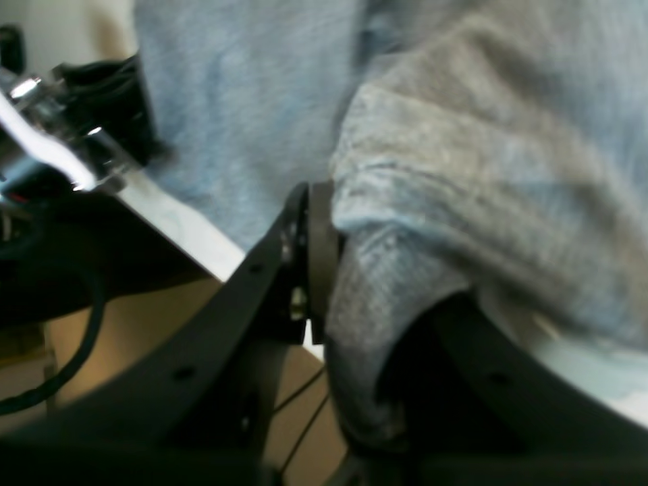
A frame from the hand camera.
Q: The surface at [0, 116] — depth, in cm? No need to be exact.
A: 23 centimetres
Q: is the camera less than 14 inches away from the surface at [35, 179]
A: yes
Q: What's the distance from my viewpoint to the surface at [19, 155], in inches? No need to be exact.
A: 9 inches
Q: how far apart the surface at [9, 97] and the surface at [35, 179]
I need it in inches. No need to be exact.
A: 2 inches
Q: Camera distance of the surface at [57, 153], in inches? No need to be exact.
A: 9 inches
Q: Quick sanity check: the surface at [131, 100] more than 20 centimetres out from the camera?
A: yes
